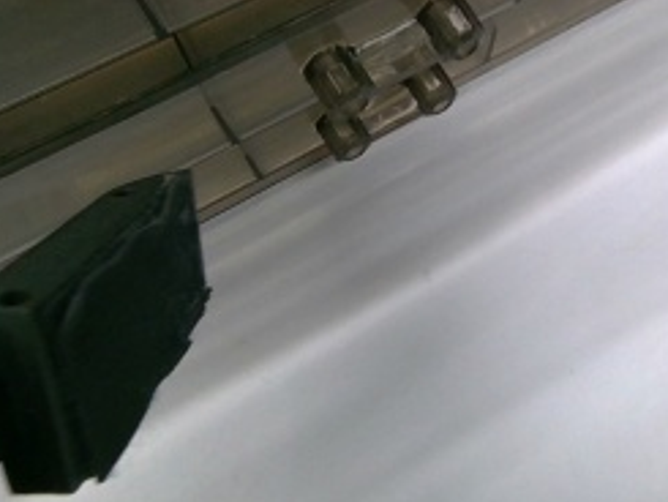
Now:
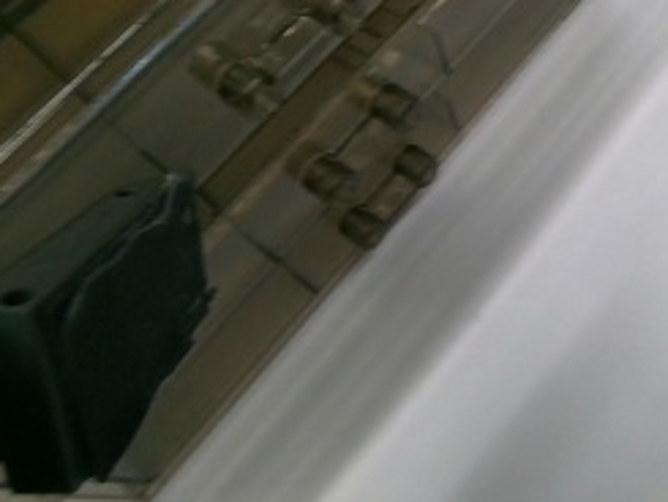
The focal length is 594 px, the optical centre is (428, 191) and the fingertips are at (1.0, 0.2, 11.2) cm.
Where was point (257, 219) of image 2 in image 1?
[234, 96]
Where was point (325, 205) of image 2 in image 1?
[316, 103]
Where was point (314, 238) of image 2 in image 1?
[285, 128]
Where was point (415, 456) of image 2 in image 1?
[308, 396]
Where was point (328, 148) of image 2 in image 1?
[351, 42]
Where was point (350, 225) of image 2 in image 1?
[328, 123]
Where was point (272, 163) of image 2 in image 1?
[279, 38]
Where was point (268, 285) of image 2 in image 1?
[216, 159]
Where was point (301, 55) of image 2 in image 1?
out of view
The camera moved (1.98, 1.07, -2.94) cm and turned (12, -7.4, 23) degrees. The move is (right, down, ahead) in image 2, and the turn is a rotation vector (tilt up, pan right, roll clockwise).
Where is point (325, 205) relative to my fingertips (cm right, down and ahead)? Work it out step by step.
Same point in image 1: (316, 103)
Lens distortion: small
With the camera's turn undone = (316, 103) rotated by (-12, 7.4, -23) degrees = (392, 260)
Disparity in x = 392 - 325 = 67 px
Pixels from centre = 392 - 428 = -36 px
Depth = (focal length * move right - pixels from centre * move ahead) / disparity = (594 * 1.98 - (-36) * (-2.94)) / 67 = (1176.12 - 105.84) / 67 = 1070.28 / 67 = 16.0 cm
Right of the camera = (x - centre x) * depth / focal length = (325 - 428) * 16.0 / 594 = -2.8 cm
Down from the camera = (y - centre y) * depth / focal length = (205 - 191) * 16.0 / 594 = 0.4 cm
Offset = (right, down, depth) - fingertips = (-2.8, 0.4, 16.0) - (1.0, 0.2, 11.2) = (-3.8, 0.2, 4.8) cm
Between the fingers? no
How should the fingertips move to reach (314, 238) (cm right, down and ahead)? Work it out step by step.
Same point in image 1: (285, 128)
Lens distortion: small
With the camera's turn undone = (285, 128) rotated by (-12, 7.4, -23) degrees = (373, 295)
Disparity in x = 373 - 314 = 59 px
Pixels from centre = 373 - 428 = -55 px
Depth = (focal length * move right - pixels from centre * move ahead) / disparity = (594 * 1.98 - (-55) * (-2.94)) / 59 = (1176.12 - 161.7) / 59 = 1014.42 / 59 = 17.2 cm
Right of the camera = (x - centre x) * depth / focal length = (314 - 428) * 17.2 / 594 = -3.3 cm
Down from the camera = (y - centre y) * depth / focal length = (238 - 191) * 17.2 / 594 = 1.4 cm
Offset = (right, down, depth) - fingertips = (-3.3, 1.4, 17.2) - (1.0, 0.2, 11.2) = (-4.3, 1.2, 6.0) cm
Between the fingers? no
